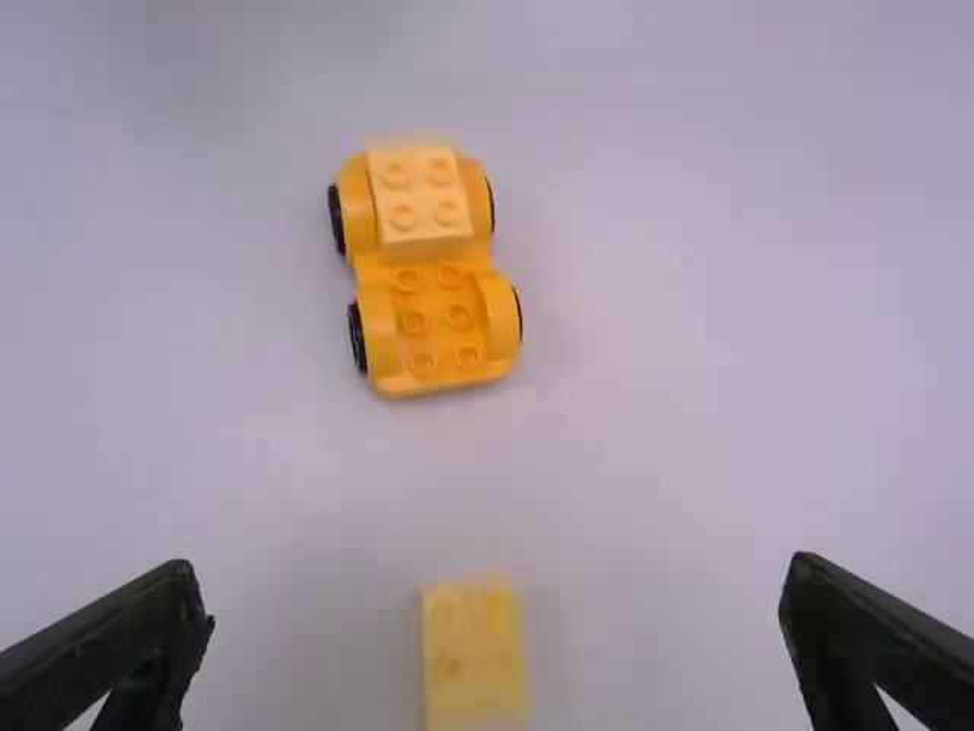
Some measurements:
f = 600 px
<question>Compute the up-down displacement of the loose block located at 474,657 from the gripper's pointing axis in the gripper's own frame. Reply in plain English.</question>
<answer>In the gripper's frame, the loose block located at 474,657 sits relative to its pointing line, up or down, at 9.1 cm down.</answer>
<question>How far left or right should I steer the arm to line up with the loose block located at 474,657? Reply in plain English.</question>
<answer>The left/right gap between the gripper fingers and the loose block located at 474,657 measures 0.6 cm to the left.</answer>
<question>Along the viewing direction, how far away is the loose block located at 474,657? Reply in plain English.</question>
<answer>Looking through the camera, the loose block located at 474,657 is about 18.9 cm away.</answer>
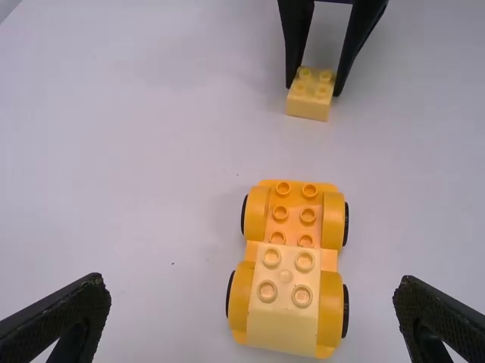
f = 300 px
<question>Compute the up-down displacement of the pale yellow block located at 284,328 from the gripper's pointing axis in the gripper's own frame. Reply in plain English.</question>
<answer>In the gripper's frame, the pale yellow block located at 284,328 sits relative to its pointing line, up or down, at 4.4 cm down.</answer>
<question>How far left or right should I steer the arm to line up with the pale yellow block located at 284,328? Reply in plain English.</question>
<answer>The left/right gap between the gripper fingers and the pale yellow block located at 284,328 measures 1.6 cm to the right.</answer>
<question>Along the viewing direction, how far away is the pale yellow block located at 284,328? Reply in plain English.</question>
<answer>Looking through the camera, the pale yellow block located at 284,328 is about 13.3 cm away.</answer>
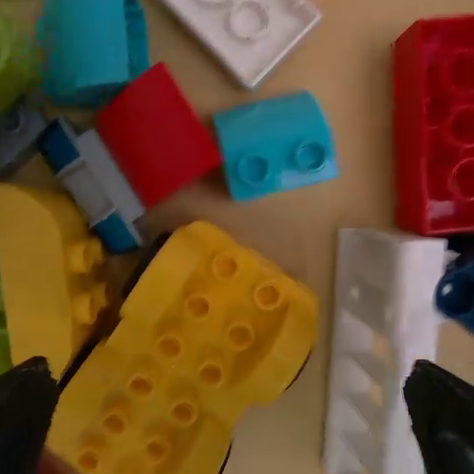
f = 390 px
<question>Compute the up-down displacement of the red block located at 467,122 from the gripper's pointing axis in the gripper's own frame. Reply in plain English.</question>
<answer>In the gripper's frame, the red block located at 467,122 sits relative to its pointing line, up or down, at 5.3 cm up.</answer>
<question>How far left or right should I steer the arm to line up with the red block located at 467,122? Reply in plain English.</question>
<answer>The left/right gap between the gripper fingers and the red block located at 467,122 measures 7.4 cm to the right.</answer>
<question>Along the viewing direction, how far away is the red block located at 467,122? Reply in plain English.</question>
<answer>Looking through the camera, the red block located at 467,122 is about 11.8 cm away.</answer>
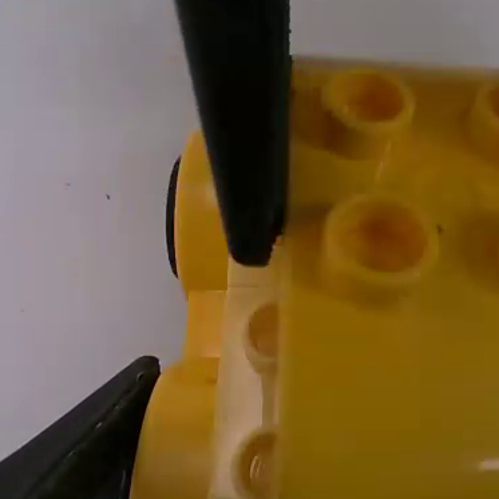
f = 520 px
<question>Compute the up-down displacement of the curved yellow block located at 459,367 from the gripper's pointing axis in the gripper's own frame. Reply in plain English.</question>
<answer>In the gripper's frame, the curved yellow block located at 459,367 sits relative to its pointing line, up or down, at 4.0 cm up.</answer>
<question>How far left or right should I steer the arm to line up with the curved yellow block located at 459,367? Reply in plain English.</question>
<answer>The left/right gap between the gripper fingers and the curved yellow block located at 459,367 measures 1.1 cm to the right.</answer>
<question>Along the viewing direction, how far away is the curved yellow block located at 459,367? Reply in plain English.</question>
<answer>Looking through the camera, the curved yellow block located at 459,367 is about 4.5 cm away.</answer>
